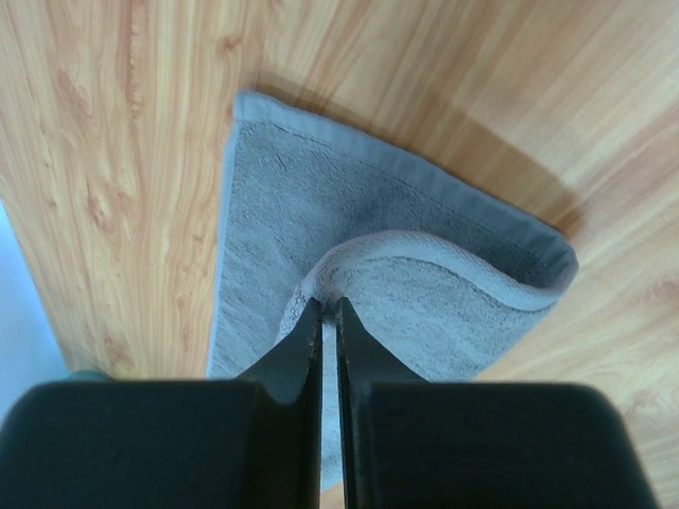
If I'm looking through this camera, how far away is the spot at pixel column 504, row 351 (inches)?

8.5 inches or so.

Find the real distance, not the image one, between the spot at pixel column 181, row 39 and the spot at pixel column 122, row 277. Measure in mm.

approx 294 millimeters

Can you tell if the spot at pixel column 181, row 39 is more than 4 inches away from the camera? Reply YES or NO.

YES

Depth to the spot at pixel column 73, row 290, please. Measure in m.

Roughly 0.530 meters from the viewpoint.

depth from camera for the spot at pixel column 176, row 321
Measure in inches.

About 17.2 inches from the camera.

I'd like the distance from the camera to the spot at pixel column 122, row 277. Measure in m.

About 0.433 meters from the camera.

